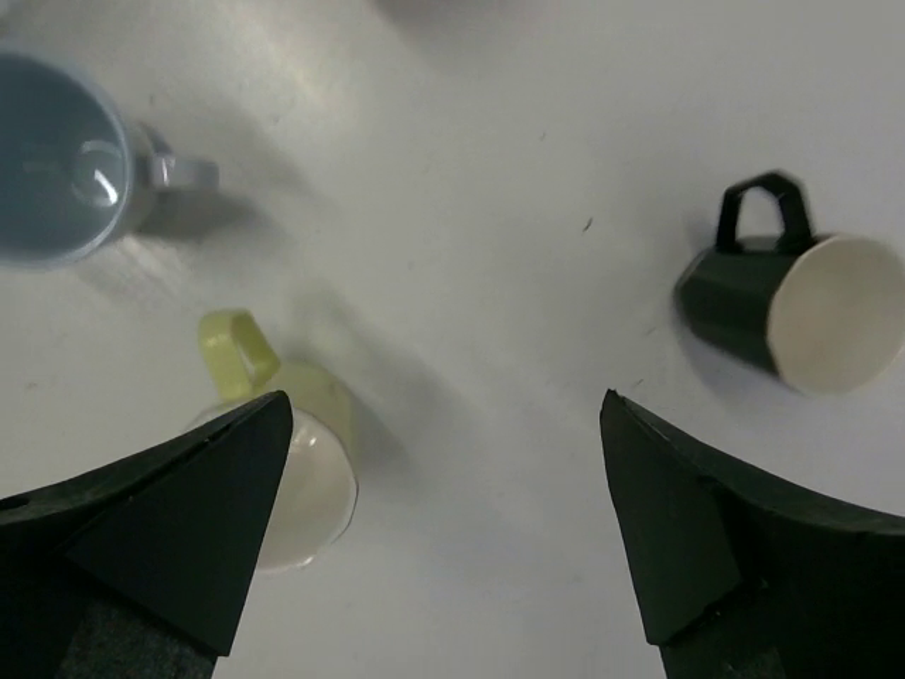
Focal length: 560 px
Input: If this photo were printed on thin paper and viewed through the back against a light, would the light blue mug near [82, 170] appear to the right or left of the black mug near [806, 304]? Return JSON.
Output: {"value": "right"}
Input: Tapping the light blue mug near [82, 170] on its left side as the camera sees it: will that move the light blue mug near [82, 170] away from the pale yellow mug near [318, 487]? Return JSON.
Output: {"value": "no"}
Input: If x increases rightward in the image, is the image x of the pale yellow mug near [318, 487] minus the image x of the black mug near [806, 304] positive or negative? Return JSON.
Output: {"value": "negative"}
